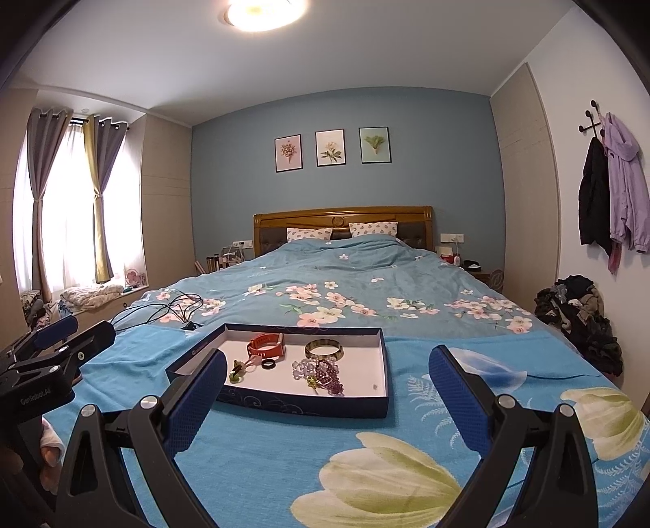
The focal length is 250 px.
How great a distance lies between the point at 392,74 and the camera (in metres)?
1.765

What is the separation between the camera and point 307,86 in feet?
6.624

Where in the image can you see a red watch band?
(266,345)

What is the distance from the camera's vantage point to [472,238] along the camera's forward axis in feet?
7.243

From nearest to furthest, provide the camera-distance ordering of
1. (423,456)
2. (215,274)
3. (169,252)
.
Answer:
(423,456), (215,274), (169,252)

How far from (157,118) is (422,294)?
3.121 metres

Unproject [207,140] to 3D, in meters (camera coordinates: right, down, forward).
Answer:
(-1.483, -1.767, 2.507)

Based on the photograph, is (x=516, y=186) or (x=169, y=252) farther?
(x=169, y=252)

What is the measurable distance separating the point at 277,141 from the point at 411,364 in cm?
269.1

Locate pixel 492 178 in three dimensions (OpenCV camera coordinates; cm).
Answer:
(172.7, -107.3, 200.7)

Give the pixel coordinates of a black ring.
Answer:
(267, 364)

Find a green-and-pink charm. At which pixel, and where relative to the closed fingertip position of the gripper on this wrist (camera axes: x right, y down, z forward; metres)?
(240,370), offset (-0.129, 0.096, 0.212)

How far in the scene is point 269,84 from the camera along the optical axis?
74.80 inches

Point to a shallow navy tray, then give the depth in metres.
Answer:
(284, 401), 0.256 metres

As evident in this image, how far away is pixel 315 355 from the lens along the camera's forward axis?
368 millimetres

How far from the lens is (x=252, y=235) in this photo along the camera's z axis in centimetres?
266.0

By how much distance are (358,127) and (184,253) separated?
244.3 centimetres

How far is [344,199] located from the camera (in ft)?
7.822

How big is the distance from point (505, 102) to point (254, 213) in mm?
2977

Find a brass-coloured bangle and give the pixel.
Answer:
(323, 349)

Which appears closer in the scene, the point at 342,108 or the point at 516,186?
the point at 516,186

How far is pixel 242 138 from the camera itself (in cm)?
243.0
